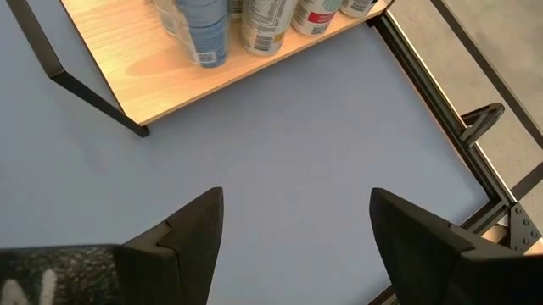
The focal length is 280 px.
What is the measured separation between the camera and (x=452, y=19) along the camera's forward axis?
1506 mm

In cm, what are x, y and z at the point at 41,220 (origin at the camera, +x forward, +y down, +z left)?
(31.0, 7.7, 26.5)

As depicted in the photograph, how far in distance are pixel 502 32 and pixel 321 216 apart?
1.887 meters

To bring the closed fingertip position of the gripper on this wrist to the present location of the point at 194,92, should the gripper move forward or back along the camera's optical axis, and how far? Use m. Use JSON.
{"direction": "forward", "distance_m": 0.223}

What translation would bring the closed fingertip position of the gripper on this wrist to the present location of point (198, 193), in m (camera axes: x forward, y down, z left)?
(0.245, 0.033, 0.106)

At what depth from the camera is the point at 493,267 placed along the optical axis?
55 mm

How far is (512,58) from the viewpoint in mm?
1524

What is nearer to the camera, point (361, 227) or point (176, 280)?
point (176, 280)

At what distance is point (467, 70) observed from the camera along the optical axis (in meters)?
1.452

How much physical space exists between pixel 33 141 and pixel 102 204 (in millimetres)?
112

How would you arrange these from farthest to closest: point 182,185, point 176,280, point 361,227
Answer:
point 361,227
point 182,185
point 176,280

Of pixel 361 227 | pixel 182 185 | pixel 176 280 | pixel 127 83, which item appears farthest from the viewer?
pixel 361 227

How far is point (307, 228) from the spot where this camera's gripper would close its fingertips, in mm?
280

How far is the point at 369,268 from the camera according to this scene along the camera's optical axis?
1.241ft

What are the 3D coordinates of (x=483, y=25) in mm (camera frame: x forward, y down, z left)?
(1541, -729, -1195)

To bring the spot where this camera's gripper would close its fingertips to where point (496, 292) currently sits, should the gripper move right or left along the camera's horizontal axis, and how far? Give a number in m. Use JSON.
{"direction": "right", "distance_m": 0.034}

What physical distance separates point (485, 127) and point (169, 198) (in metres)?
0.448

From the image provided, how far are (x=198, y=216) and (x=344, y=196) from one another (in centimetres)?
34.4

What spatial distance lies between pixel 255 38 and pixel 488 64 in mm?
1715

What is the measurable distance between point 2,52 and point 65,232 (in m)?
0.237

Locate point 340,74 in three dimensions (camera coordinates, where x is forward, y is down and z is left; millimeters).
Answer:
(435, -126, -108)

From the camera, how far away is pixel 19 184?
12.31 inches

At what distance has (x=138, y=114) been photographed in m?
0.313

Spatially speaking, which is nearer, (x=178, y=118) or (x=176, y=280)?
(x=176, y=280)

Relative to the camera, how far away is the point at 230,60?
35.0 cm

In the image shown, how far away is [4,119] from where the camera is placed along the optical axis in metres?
0.322
